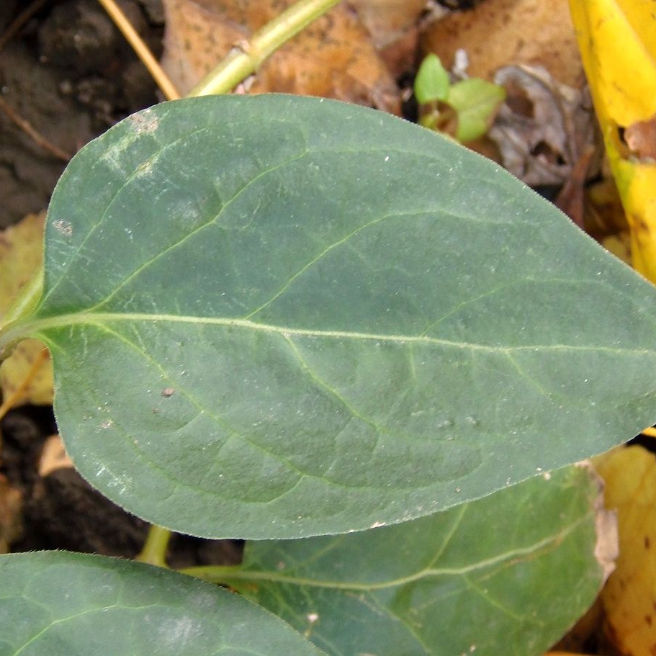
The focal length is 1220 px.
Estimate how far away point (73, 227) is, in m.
0.114
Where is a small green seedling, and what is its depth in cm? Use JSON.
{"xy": [455, 101], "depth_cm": 16.6}
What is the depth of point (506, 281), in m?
0.113
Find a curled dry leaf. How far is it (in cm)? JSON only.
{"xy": [541, 125], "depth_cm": 17.1}
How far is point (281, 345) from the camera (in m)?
0.114
